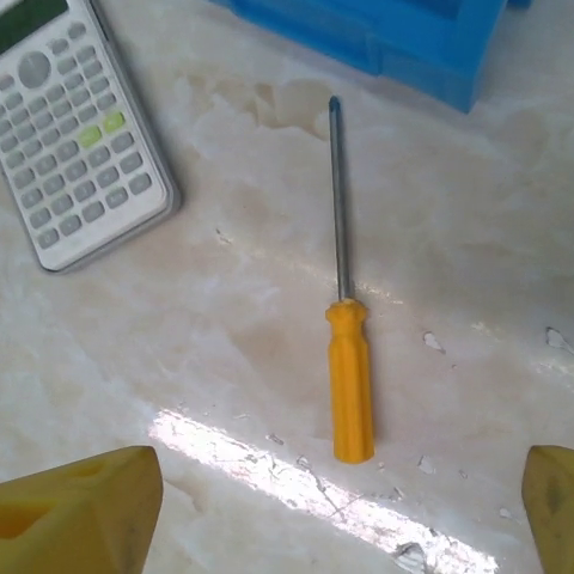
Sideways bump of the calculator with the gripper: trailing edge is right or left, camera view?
right
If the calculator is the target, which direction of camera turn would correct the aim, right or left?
left
